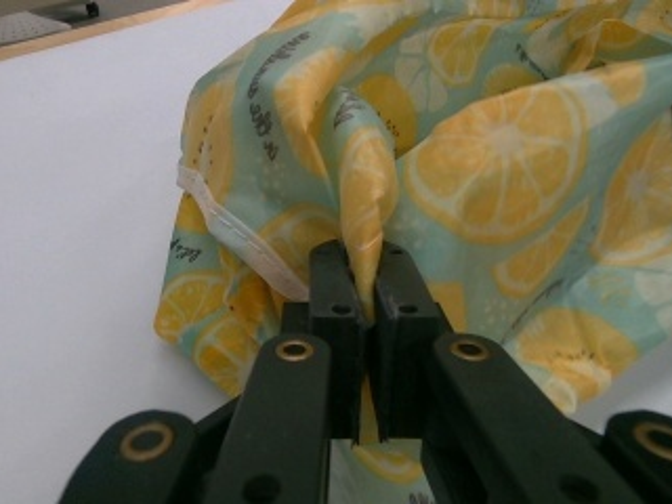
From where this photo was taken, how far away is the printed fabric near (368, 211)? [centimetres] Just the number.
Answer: 9.6
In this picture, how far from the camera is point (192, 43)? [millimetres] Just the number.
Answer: 356
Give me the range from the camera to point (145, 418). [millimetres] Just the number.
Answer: 60
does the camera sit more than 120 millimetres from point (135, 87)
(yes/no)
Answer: yes
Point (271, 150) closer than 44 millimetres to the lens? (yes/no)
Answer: no
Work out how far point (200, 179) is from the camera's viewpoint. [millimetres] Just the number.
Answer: 137
